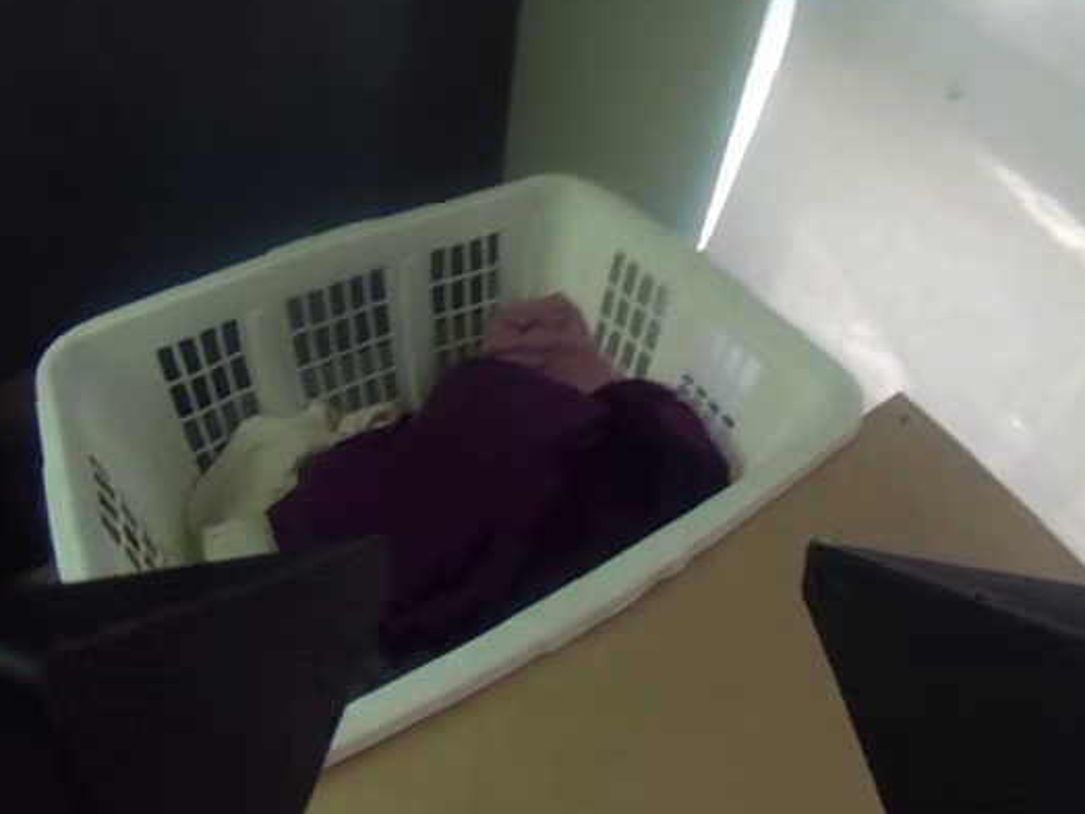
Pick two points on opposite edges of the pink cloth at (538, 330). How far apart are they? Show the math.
Physical size ≈ 12.6 cm
Edge pixels: (494, 313), (605, 357)
Apparent size = √((605 - 494)² + (357 - 313)²) = 119 px
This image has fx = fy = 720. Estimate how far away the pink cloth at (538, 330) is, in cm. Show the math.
Distance = focal length × physical size / apparent size = 720 × 12.6 / 119 = 76.2 cm
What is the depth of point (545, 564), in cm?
55.8
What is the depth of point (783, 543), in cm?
43.8
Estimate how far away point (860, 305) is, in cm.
81.8
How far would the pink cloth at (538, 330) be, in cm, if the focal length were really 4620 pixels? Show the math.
Distance = focal length × physical size / apparent size = 4620 × 12.6 / 119 = 489.2 cm
